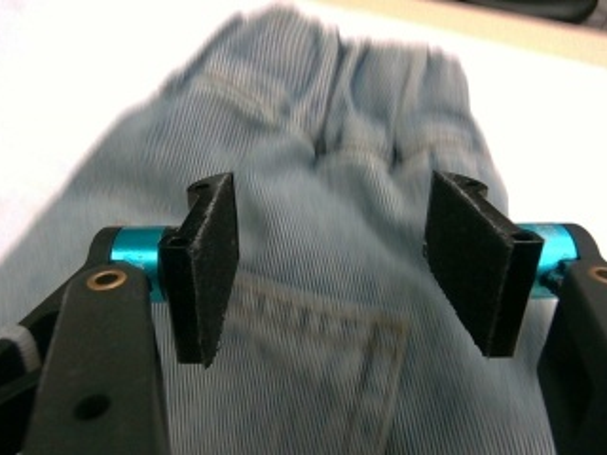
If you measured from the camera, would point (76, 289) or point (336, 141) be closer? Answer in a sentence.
The nearer one is point (76, 289).
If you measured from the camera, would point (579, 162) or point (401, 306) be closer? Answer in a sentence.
The nearer one is point (401, 306).
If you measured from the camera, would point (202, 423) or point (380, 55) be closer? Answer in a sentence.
The nearer one is point (202, 423).
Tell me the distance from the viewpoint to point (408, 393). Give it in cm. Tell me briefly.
About 11.9 centimeters from the camera.
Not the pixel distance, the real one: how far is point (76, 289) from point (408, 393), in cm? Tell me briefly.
9.2 centimeters
